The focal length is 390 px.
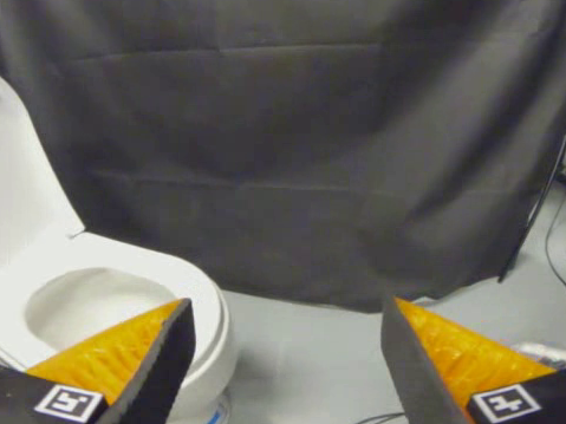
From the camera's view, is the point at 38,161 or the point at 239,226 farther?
the point at 239,226

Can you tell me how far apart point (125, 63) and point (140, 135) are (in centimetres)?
19.8

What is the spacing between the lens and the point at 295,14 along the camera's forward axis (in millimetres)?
618

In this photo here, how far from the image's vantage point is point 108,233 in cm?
107.7

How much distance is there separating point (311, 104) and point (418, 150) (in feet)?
0.798

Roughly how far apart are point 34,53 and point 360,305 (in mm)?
1109

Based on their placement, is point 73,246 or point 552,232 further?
point 552,232

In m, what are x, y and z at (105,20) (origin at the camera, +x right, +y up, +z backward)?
(-0.407, 0.471, -0.697)

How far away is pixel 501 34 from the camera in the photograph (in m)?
0.572

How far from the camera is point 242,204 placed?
90.4 centimetres

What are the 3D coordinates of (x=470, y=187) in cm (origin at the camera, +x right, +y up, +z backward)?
(40.8, 5.1, -77.3)

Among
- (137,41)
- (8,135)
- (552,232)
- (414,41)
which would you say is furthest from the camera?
(552,232)

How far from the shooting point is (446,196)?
2.589 feet

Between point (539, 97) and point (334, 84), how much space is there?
0.436 meters

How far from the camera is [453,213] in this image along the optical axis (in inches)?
31.72

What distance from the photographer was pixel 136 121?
83.6 centimetres

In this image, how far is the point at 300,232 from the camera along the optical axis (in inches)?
35.89
